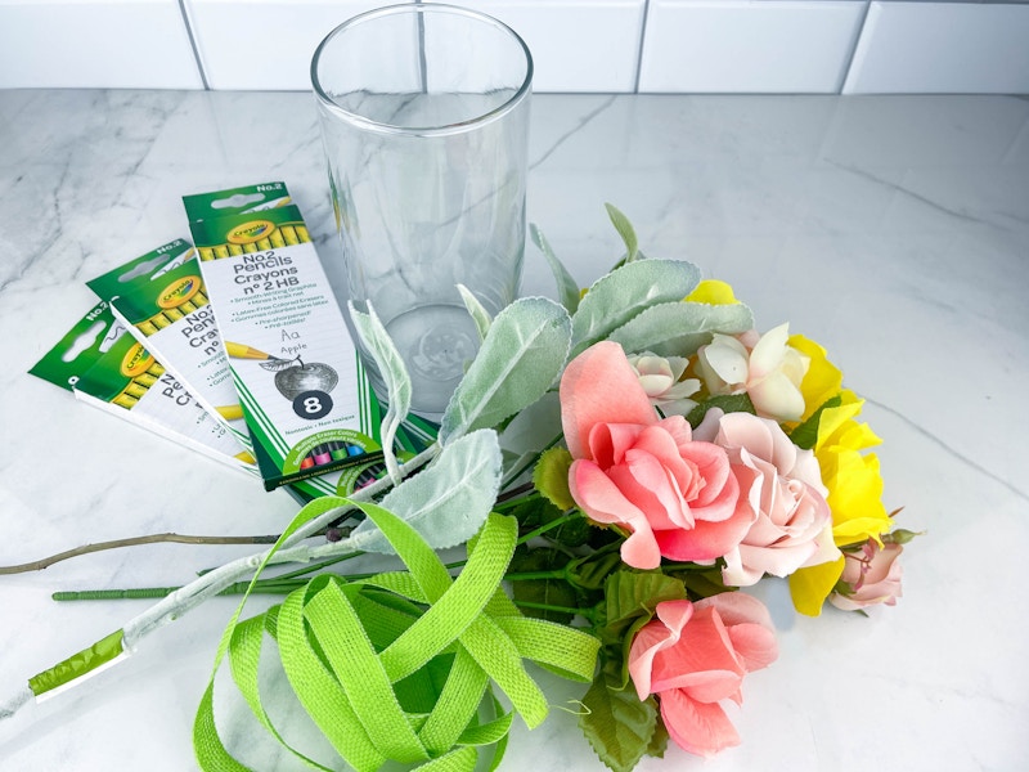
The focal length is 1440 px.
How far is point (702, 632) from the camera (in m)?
0.606
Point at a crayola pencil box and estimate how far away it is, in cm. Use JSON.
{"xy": [283, 335], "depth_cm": 78.0}
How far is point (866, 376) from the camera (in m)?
0.816
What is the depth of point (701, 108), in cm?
100.4
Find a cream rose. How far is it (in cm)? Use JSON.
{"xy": [772, 498], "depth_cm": 59.0}
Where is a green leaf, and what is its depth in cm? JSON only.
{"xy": [389, 377], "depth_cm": 62.7}
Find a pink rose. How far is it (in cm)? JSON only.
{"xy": [646, 466], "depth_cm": 57.9}
